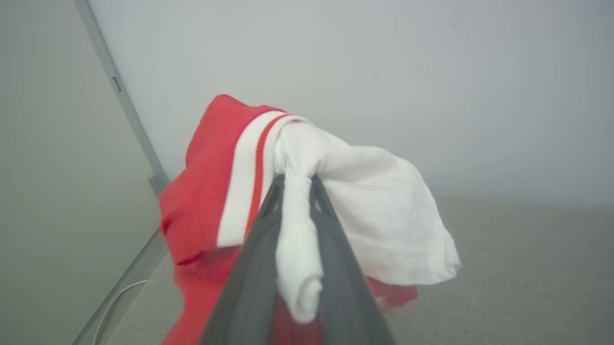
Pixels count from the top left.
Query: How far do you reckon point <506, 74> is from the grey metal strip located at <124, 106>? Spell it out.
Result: eight hundred twenty-five millimetres
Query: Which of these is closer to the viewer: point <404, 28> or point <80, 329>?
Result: point <404, 28>
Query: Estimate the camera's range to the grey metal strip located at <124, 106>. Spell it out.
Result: five hundred seventy-seven millimetres
